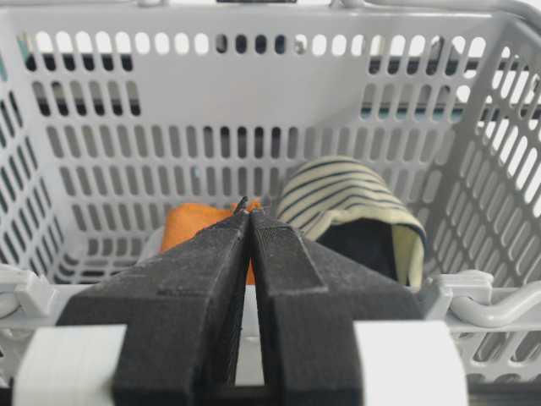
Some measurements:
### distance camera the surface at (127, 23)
38.5 cm

